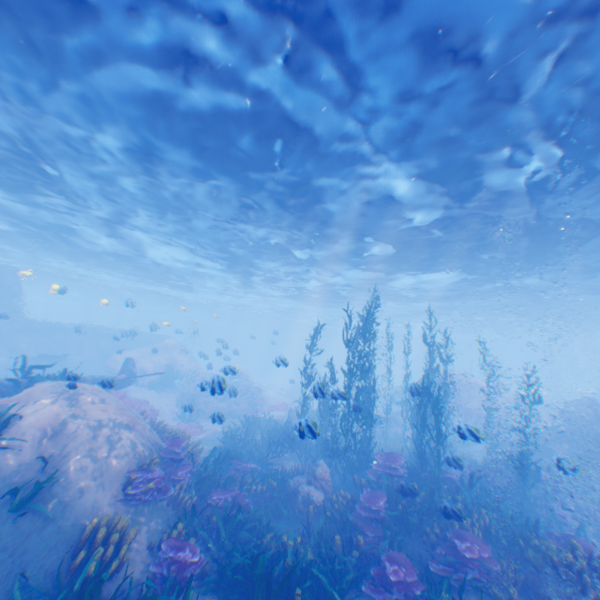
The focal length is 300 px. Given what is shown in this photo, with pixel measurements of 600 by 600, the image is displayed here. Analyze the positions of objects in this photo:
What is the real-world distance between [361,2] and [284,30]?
5.83 ft

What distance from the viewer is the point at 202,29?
7102 mm

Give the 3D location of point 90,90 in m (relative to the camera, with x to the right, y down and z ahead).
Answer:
(-6.42, -6.42, 9.19)

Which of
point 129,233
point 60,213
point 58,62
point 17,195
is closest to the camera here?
point 58,62

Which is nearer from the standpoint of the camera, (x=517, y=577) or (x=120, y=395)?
(x=517, y=577)

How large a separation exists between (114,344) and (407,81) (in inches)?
1398

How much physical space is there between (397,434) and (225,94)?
863 inches

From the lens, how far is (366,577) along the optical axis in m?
7.24

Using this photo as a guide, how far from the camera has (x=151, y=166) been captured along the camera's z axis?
12852 millimetres

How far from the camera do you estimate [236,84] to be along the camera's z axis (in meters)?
8.48

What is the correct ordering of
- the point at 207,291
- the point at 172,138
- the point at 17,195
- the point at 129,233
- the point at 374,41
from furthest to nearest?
the point at 207,291 → the point at 129,233 → the point at 17,195 → the point at 172,138 → the point at 374,41

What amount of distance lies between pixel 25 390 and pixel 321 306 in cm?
3547

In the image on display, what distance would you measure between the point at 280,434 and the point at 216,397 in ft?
34.3

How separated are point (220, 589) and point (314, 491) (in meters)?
4.34

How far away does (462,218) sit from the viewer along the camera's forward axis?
48.0 ft

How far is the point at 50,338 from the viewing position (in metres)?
28.5

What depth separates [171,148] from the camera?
11.5m

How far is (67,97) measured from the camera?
31.4 ft

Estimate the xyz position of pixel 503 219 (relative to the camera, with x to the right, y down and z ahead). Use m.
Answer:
(9.74, -3.83, 14.33)

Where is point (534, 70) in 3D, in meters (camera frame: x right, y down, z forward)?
(5.70, -5.56, 7.28)

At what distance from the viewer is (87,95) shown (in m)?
9.38

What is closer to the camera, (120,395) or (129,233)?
(120,395)

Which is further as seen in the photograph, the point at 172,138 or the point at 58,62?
the point at 172,138
